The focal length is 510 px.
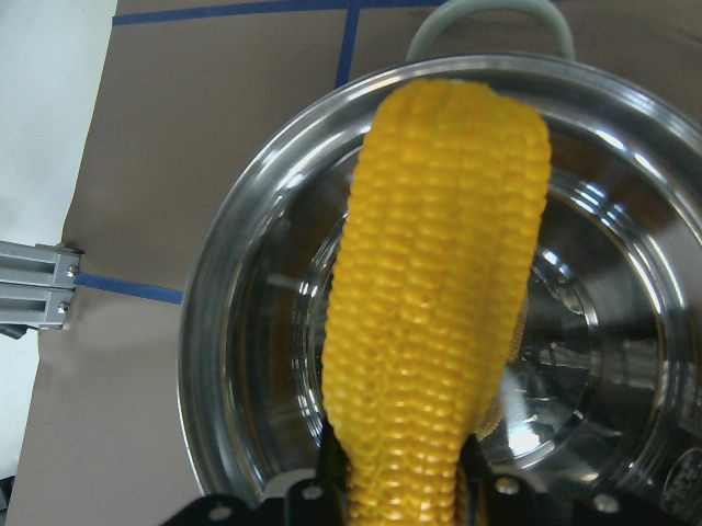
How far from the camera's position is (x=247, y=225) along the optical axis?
0.242 meters

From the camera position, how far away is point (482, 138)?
124 mm

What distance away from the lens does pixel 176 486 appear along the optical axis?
14.72 inches

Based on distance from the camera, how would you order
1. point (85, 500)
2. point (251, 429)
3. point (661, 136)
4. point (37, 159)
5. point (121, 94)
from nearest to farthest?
point (661, 136)
point (251, 429)
point (85, 500)
point (121, 94)
point (37, 159)

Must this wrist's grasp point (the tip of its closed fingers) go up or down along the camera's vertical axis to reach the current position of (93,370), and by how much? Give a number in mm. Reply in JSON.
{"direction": "down", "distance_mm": 30}

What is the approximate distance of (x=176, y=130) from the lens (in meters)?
0.417

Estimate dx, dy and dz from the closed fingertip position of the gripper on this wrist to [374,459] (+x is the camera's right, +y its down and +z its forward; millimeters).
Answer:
(-7, -8, -30)

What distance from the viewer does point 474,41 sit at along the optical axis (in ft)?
1.129

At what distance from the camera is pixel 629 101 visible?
7.29 inches

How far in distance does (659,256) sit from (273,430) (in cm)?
19.5

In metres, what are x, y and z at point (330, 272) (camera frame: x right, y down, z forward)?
(-0.014, 0.006, 0.285)

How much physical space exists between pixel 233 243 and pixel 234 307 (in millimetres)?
31

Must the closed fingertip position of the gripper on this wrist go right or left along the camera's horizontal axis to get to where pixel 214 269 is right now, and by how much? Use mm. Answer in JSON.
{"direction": "left", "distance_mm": 79}

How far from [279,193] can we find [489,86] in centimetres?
10.5

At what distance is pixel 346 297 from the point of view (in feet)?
0.445

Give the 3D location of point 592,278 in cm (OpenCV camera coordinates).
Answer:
(12.0, 0.9, 25.6)

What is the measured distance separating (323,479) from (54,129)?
484 mm

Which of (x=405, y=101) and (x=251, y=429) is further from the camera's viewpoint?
(x=251, y=429)

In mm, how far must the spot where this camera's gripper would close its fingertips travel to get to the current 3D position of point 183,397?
118

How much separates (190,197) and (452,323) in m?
0.323

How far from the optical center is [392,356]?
12.9 centimetres

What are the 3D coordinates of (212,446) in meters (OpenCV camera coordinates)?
(-0.065, 0.084, 0.231)

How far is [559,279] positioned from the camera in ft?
0.888

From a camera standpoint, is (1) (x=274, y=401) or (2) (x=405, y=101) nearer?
(2) (x=405, y=101)

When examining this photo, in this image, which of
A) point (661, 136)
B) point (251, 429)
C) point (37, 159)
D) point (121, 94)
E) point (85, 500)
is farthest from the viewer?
point (37, 159)

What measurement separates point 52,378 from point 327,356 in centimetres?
38.7

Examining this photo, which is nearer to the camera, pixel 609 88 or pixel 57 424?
pixel 609 88
